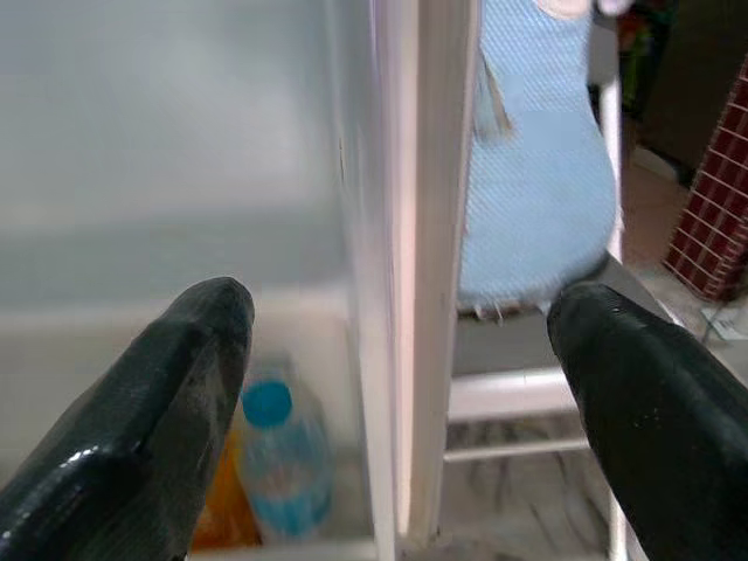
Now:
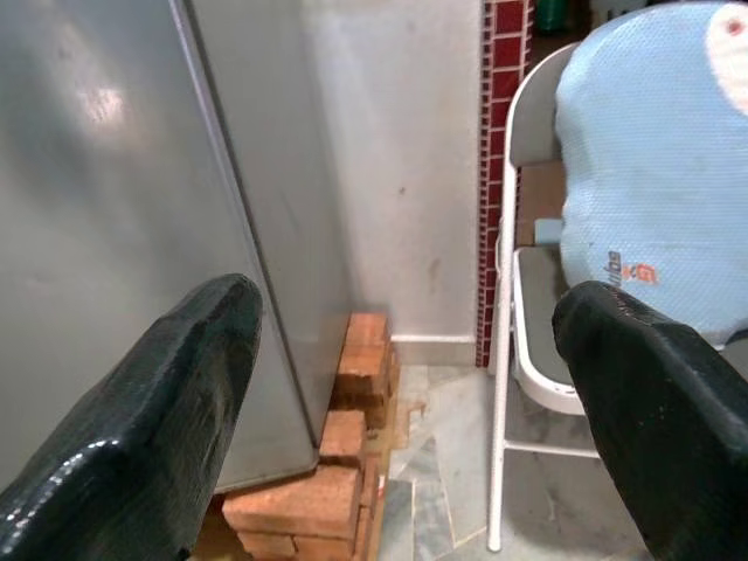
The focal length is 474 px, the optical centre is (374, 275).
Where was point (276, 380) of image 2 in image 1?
out of view
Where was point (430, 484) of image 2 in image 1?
hidden
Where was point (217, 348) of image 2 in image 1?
on the gripper
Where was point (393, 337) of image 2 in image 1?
hidden
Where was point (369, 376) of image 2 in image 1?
hidden
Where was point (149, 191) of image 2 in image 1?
out of view
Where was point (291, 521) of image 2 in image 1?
out of view
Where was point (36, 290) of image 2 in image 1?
out of view
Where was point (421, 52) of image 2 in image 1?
out of view
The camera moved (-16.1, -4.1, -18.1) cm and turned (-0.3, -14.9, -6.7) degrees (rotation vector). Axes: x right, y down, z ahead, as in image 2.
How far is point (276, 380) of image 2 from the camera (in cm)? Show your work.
In image 1: out of view, so can't triangulate
Depth by eye: about 64.7 cm
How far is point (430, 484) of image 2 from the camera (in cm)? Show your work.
In image 1: hidden, so can't triangulate
Depth by eye: about 95.9 cm
